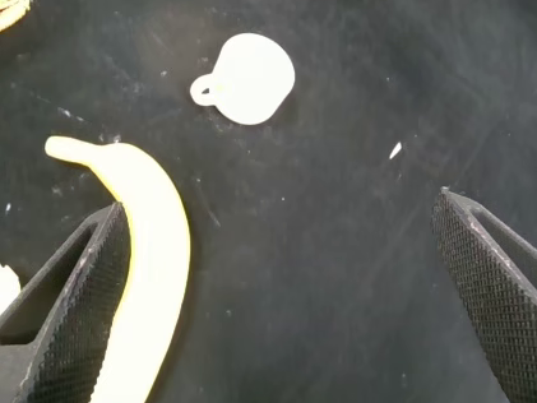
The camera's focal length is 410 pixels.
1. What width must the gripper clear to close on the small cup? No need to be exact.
55 mm
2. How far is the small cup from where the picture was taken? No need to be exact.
281 mm
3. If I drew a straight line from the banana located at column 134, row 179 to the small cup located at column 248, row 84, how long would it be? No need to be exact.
103 mm
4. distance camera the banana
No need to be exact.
246 mm
